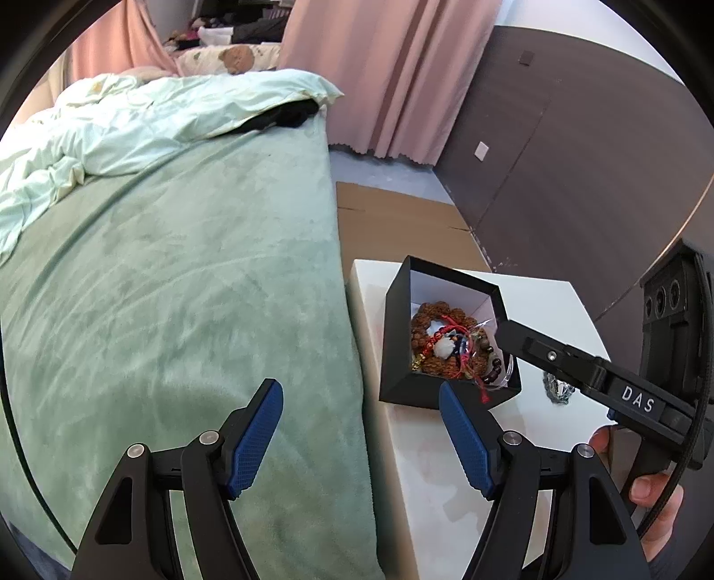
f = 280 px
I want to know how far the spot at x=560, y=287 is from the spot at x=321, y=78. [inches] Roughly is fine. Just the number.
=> 30
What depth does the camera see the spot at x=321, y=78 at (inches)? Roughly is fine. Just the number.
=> 22
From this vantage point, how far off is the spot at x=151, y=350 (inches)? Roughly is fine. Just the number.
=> 7
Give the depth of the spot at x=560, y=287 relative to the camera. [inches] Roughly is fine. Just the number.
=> 16
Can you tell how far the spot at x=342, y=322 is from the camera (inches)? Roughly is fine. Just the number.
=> 10
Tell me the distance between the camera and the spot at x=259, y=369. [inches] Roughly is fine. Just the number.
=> 8
